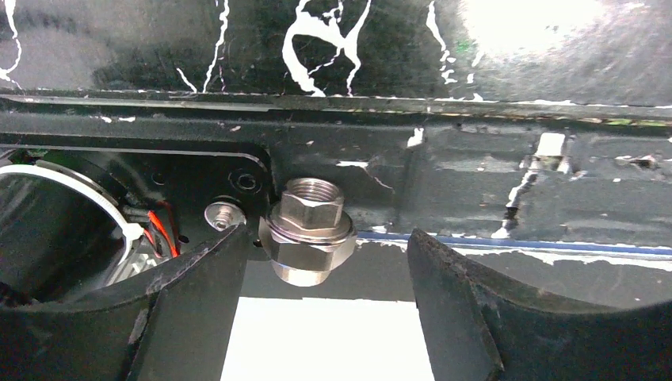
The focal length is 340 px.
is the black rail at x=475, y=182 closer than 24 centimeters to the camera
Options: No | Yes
Yes
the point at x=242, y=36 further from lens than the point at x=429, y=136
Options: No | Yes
No
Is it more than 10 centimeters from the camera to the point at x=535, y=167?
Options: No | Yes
Yes
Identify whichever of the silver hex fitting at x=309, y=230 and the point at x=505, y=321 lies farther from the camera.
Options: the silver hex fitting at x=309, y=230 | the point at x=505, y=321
the silver hex fitting at x=309, y=230
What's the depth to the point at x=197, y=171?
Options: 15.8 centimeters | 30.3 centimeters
15.8 centimeters
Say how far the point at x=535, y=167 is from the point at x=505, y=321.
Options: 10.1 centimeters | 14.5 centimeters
10.1 centimeters
